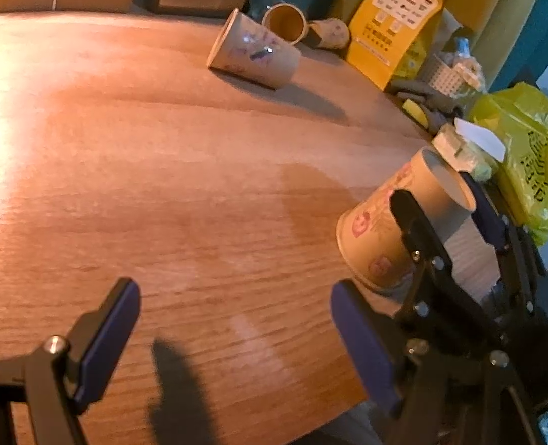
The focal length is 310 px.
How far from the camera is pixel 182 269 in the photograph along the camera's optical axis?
0.464 feet

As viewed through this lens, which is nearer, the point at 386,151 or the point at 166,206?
the point at 166,206

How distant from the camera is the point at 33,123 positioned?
143 mm

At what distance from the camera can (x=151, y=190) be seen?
0.524 feet

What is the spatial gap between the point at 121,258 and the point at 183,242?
33 mm

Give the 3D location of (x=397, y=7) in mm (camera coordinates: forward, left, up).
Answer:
(419, -237, 373)

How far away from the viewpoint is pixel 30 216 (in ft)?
0.38

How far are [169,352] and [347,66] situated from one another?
55.5 centimetres

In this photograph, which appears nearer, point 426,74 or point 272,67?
point 272,67

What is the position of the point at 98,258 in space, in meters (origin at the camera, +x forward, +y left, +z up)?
(0.123, 0.079, -0.017)

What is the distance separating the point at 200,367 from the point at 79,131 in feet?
0.50

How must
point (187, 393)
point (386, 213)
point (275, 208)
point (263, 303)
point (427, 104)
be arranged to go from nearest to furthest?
point (187, 393), point (263, 303), point (386, 213), point (275, 208), point (427, 104)

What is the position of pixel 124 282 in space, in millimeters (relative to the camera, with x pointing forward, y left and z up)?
(100, 53, -22)

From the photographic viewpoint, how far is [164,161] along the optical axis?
17.6cm

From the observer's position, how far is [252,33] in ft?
0.83

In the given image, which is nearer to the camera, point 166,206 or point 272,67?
point 166,206

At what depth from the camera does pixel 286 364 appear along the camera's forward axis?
137 mm

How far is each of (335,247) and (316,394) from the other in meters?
0.10

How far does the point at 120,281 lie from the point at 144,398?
0.05 metres

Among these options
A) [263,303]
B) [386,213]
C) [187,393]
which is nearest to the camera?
[187,393]

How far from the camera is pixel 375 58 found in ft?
1.59

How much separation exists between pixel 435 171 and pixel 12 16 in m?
0.44

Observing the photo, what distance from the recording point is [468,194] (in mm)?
167
